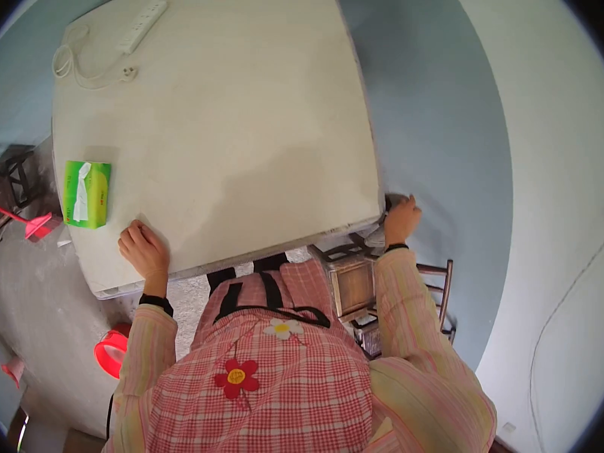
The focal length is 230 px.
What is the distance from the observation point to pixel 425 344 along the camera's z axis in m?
0.227

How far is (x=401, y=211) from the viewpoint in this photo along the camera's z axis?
56.3 cm

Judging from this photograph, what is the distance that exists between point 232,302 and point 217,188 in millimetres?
231

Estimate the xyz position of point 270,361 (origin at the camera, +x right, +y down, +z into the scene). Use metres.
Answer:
(-0.032, 0.140, 0.209)

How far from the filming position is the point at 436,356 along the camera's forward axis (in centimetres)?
19.8

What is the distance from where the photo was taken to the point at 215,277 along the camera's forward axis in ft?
3.542

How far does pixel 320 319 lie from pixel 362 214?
1.054 ft

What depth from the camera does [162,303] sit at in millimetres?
372

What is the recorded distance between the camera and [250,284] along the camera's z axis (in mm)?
518

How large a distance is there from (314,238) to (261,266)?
1.112ft

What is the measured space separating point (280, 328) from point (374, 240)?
45.1 cm

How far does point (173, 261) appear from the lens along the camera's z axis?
0.452m

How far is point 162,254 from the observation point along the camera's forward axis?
1.363 ft

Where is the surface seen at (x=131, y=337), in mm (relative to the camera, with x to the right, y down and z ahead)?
(-277, 184, 271)

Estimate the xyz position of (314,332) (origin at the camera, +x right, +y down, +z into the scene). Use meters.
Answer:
(0.016, 0.128, 0.258)

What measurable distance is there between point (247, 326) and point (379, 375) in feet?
0.555

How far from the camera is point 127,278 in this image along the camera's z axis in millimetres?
433

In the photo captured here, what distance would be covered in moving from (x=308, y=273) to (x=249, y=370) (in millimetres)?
384
